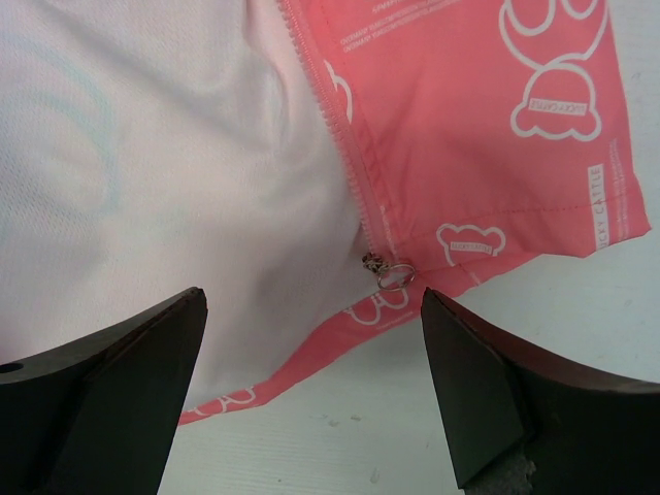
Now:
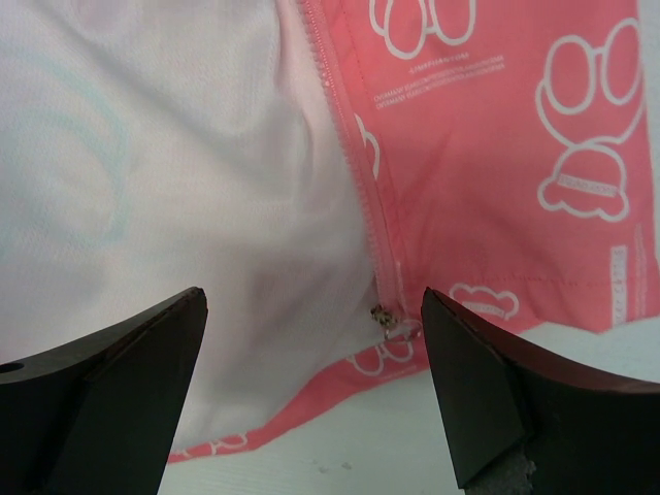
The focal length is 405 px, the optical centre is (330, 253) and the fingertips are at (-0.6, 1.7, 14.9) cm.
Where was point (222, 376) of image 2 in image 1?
[224, 334]
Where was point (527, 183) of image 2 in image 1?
[500, 113]
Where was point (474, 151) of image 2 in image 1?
[447, 86]
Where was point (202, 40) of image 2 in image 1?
[169, 0]
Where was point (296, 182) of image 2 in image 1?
[274, 134]
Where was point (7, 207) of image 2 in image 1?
[5, 189]
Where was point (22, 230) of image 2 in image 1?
[21, 209]
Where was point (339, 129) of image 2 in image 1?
[310, 77]
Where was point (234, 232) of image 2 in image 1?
[222, 192]
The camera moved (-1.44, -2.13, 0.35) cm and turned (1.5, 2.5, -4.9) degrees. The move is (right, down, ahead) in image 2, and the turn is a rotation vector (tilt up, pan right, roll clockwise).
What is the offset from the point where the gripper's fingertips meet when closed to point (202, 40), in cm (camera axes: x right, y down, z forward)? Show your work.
Same point in image 1: (169, 0)
Lens distortion: small
With the camera's turn undone = (169, 0) rotated by (-1.5, -2.5, 4.9) degrees = (173, -3)
Shift in y = -3 − 40 = -43 px
Pixels from centre = -3 − 253 = -256 px
Depth = (focal length × move down − pixels from centre × move ahead) ÷ shift = (405 × (-2.13) − (-256) × 0.35) ÷ (-43) = (-862.65 − (-89.6)) ÷ (-43) = -773.05 ÷ (-43) = 18.0 cm
Right of the camera = (x − centre x) × depth ÷ focal length = (202 − 330) × 18.0 ÷ 405 = -5.7 cm
Down from the camera = (y − centre y) × depth ÷ focal length = (40 − 253) × 18.0 ÷ 405 = -9.5 cm
From the fingertips = (right, down, depth) − fingertips = (-5.7, -9.5, 18.0) − (-0.6, 1.7, 14.9) = (-5.1, -11.2, 3.1) cm
Between the fingers? no
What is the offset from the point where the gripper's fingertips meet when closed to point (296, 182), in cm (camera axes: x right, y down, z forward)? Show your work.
Same point in image 1: (274, 134)
Lens distortion: small
With the camera's turn undone = (274, 134) rotated by (-1.5, -2.5, 4.9) degrees = (266, 140)
Shift in y = 140 − 182 = -42 px
Pixels from centre = 140 − 253 = -113 px
Depth = (focal length × move down − pixels from centre × move ahead) ÷ shift = (405 × (-2.13) − (-113) × 0.35) ÷ (-42) = (-862.65 − (-39.55)) ÷ (-42) = -823.1 ÷ (-42) = 19.6 cm
Right of the camera = (x − centre x) × depth ÷ focal length = (296 − 330) × 19.6 ÷ 405 = -1.6 cm
Down from the camera = (y − centre y) × depth ÷ focal length = (182 − 253) × 19.6 ÷ 405 = -3.4 cm
From the fingertips = (right, down, depth) − fingertips = (-1.6, -3.4, 19.6) − (-0.6, 1.7, 14.9) = (-1.0, -5.1, 4.7) cm
Between the fingers? no
